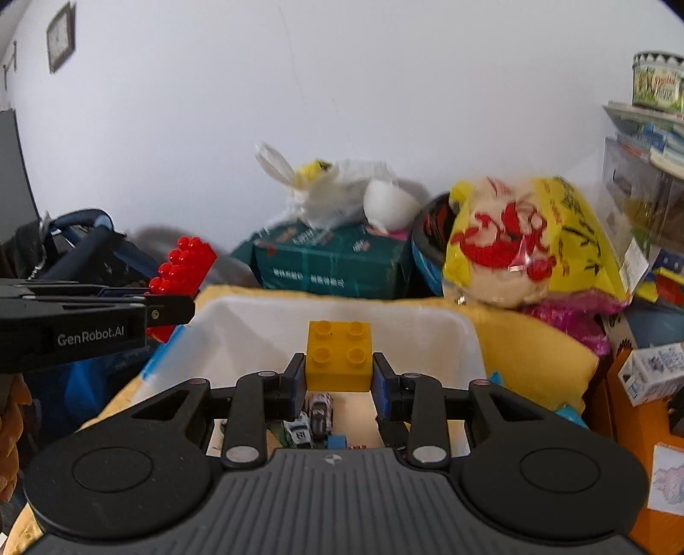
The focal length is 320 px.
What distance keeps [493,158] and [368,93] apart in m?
0.254

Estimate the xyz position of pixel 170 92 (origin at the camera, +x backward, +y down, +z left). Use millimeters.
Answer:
(-635, -509, 439)

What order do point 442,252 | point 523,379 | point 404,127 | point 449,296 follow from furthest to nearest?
point 404,127, point 442,252, point 449,296, point 523,379

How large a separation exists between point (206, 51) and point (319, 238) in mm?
539

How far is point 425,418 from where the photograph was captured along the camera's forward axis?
0.074 m

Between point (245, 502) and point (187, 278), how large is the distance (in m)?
0.178

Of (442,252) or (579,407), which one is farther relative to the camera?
(442,252)

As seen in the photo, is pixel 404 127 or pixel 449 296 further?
pixel 404 127

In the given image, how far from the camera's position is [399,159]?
1.828 ft

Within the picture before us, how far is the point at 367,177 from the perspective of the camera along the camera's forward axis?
1.656 feet

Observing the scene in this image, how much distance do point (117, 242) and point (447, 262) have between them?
67.6 centimetres

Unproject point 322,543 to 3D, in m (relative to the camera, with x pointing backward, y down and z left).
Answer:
(-0.034, 0.036, 0.002)

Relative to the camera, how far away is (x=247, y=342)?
1.149ft

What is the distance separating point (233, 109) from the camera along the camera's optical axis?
617 mm

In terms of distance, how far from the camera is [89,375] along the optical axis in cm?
48.4

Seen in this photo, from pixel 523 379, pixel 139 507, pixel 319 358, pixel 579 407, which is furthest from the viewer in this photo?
pixel 523 379

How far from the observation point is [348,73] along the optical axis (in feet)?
1.622

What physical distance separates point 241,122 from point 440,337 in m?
0.627

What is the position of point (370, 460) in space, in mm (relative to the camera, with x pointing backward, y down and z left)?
(-54, 33, -6)

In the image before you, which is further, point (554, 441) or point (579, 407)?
point (579, 407)

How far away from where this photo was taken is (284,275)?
55.7 cm

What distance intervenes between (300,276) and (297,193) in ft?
0.465

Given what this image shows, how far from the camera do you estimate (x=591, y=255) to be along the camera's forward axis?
0.302m
